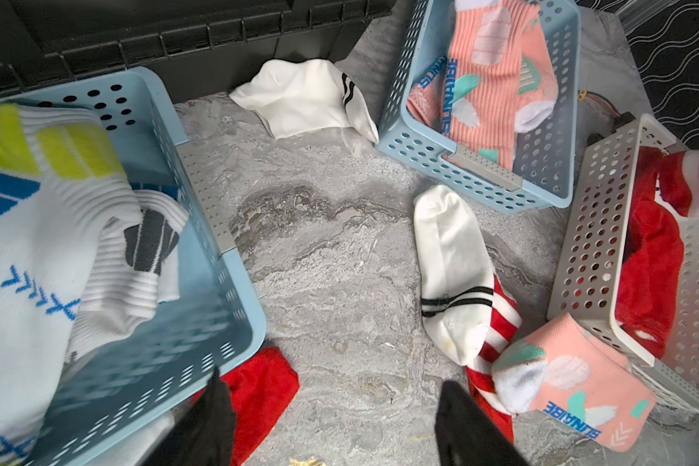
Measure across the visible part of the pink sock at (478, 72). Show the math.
True size ≈ 8.2 cm
Edges: (447, 67), (519, 80)
Apparent size = √((519 − 447)² + (80 − 67)²) = 73 px
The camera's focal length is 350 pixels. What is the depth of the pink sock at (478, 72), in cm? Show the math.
Distance from the camera = focal length × true size ÷ apparent size = 350 × 8.2 ÷ 73 = 39.3 cm
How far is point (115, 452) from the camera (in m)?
0.23
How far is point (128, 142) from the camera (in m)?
0.31
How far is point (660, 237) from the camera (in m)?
0.41
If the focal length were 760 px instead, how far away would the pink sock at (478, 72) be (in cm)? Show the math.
Distance from the camera = focal length × true size ÷ apparent size = 760 × 8.2 ÷ 73 = 85.4 cm
